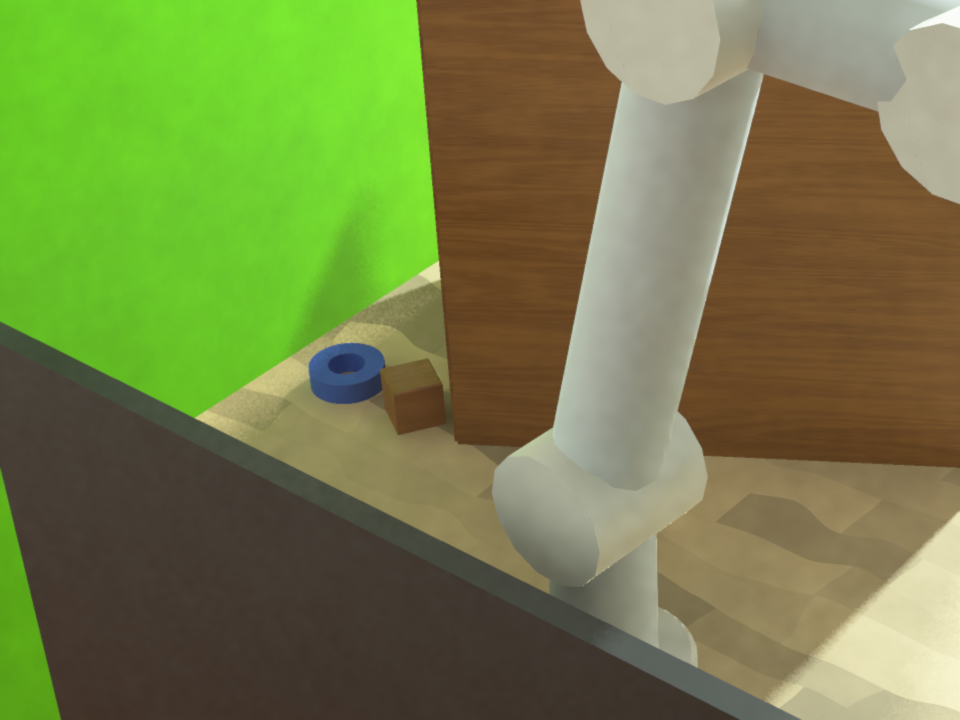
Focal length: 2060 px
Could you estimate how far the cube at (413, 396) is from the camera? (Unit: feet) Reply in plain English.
Roughly 5.5 ft.

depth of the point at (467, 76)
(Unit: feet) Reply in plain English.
Depth: 4.9 ft.

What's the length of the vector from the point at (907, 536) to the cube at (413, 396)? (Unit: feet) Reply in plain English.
~1.3 ft

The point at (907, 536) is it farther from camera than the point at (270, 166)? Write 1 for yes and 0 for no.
0

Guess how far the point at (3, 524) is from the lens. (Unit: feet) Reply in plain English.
About 6.4 ft.

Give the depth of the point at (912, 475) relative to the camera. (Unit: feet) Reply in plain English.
It's roughly 5.2 ft from the lens.

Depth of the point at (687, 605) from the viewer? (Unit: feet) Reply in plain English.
Close to 4.9 ft.

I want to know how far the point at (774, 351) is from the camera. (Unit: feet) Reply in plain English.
Somewhere near 5.1 ft.

